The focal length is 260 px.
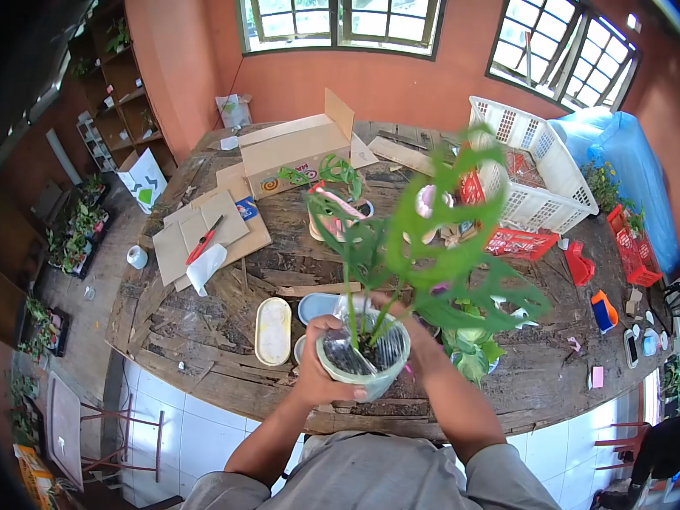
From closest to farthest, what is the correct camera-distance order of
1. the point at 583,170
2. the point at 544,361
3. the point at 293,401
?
the point at 293,401, the point at 544,361, the point at 583,170

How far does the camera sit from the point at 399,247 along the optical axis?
8.64 inches

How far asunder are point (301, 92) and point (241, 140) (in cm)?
154.8

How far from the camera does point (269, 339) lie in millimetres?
590

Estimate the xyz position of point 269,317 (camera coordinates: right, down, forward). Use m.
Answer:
(-0.176, 0.153, 0.614)

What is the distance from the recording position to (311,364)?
0.30 m

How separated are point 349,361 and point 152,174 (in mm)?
1901

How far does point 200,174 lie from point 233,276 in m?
0.53

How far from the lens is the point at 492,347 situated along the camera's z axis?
0.50 m

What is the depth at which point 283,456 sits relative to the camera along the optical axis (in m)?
0.29

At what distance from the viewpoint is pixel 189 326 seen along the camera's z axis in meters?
0.61

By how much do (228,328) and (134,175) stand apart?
58.43 inches

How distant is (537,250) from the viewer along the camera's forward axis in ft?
2.25

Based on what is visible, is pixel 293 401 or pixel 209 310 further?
pixel 209 310

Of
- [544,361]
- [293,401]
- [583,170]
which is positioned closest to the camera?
[293,401]

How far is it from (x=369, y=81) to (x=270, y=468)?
2.21 m

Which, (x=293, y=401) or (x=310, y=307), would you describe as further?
(x=310, y=307)

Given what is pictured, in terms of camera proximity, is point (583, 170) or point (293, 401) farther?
point (583, 170)

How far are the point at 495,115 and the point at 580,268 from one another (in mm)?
638

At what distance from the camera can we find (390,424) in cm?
50.2

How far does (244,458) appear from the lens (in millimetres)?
273

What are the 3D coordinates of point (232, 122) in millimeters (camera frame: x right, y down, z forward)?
(-907, -1101, 1837)

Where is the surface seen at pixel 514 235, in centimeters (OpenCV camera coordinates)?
(52.7, -6.5, 66.1)
